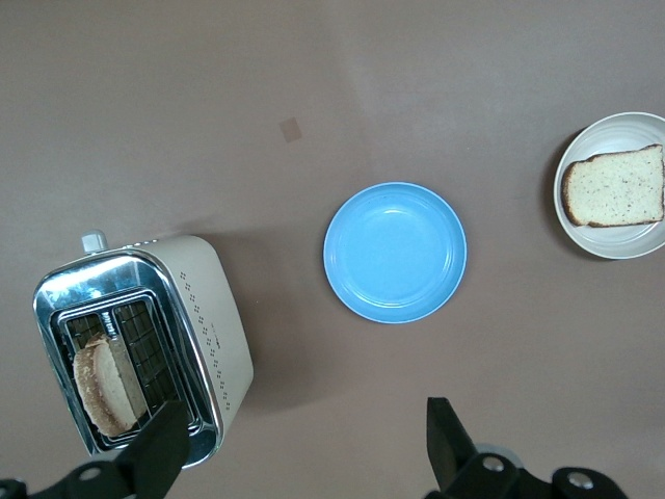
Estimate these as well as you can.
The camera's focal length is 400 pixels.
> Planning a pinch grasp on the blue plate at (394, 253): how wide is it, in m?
0.200 m, roughly.
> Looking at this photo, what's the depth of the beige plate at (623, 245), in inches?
It's 22.3 in away.
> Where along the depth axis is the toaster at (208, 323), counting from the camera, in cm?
Estimated at 46.3 cm.
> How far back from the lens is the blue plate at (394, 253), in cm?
It's roughly 57.3 cm from the lens.
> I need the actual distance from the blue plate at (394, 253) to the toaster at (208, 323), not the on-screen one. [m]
About 0.268 m.
